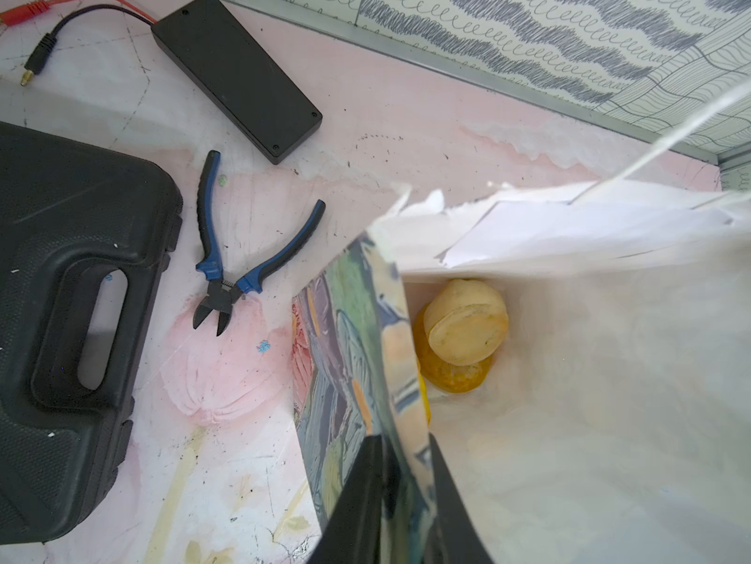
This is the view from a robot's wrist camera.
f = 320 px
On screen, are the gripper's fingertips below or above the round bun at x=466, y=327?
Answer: Below
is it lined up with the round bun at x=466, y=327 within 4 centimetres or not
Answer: No
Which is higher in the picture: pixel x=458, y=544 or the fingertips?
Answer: The fingertips
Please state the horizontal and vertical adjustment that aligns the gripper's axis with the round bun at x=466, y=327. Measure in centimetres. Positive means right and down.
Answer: (5.8, 7.2)
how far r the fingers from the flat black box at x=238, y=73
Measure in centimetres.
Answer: 33.6
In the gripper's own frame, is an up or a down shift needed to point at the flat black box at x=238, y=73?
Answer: up
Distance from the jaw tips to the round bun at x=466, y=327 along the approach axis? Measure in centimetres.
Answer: 16.0
